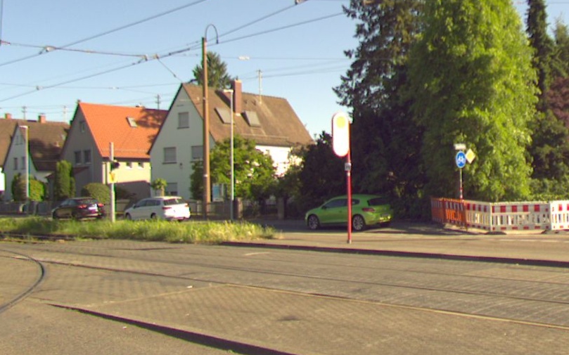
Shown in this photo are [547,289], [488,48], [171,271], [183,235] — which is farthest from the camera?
[488,48]

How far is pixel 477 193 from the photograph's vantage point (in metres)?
28.1

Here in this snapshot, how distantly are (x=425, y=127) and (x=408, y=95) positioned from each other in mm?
4401

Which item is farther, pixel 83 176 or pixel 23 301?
pixel 83 176

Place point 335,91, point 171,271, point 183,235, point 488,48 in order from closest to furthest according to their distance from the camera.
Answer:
point 171,271 < point 183,235 < point 488,48 < point 335,91

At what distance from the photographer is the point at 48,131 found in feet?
268

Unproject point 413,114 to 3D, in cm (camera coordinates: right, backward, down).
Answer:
(616, -3275, -289)

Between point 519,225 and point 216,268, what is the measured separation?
1286 centimetres

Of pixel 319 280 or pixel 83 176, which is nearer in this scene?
pixel 319 280

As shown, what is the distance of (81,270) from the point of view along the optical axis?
15.3m

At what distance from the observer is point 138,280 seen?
12.7m

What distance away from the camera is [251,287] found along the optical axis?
11.5 m

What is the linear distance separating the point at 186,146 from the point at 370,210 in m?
30.9

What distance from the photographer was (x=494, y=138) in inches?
1065

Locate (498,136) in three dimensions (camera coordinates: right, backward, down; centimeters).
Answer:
(859, -2725, -159)

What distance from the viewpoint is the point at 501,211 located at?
2376 cm

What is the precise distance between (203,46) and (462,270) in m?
33.0

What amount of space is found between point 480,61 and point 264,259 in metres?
14.8

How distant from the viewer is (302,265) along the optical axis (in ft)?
47.0

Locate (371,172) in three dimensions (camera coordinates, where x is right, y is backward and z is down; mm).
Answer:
(4030, -32173, -213)

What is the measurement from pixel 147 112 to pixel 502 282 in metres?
64.8

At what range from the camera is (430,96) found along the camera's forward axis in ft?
93.7

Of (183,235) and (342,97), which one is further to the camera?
(342,97)
